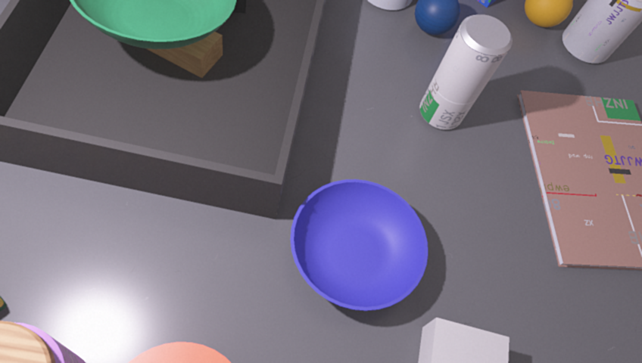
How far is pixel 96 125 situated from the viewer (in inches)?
21.01

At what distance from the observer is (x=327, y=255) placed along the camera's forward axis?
0.501m

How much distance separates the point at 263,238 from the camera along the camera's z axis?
504mm

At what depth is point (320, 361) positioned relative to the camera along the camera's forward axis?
0.457 meters

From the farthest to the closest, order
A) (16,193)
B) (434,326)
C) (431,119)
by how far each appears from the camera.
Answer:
(431,119), (16,193), (434,326)

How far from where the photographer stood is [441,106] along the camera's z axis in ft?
1.855

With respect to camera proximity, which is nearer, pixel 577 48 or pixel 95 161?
pixel 95 161

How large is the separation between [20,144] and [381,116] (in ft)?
1.217

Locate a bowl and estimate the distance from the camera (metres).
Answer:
[359, 244], 0.512 metres

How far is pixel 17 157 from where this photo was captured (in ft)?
1.604

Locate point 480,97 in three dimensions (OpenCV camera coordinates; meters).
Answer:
(0.197, -0.104, 0.635)

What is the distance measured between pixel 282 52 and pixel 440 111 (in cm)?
20.1

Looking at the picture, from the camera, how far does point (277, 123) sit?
0.568m

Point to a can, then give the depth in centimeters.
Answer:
(465, 70), 51.2 centimeters

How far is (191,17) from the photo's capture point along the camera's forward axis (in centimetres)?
56.3

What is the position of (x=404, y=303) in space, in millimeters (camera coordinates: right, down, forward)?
(80, 118, 494)

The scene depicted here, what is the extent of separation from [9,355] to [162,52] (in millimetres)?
365

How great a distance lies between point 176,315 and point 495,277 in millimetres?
313

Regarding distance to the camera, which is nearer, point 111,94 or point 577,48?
point 111,94
